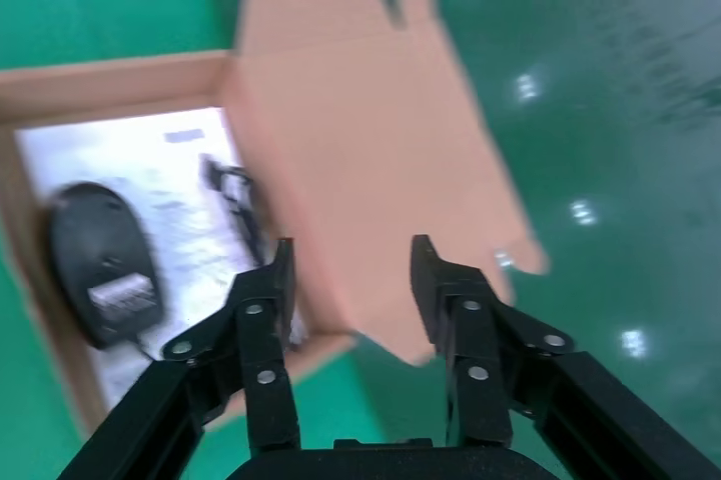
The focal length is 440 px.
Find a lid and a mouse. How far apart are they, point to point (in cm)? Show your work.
Lid: at (372, 150), depth ≈ 36.8 cm
Mouse: at (100, 265), depth ≈ 27.3 cm
Difference in the image plane ≈ 20.2 cm
Depth difference = 36.8 − 27.3 = 9.5 cm
Distance = √(difference in the image plane² + depth difference²) = √(20.2² + 9.5²) = 22.3 cm
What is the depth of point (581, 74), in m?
0.482
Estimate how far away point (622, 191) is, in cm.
48.4
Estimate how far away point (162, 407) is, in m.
0.093
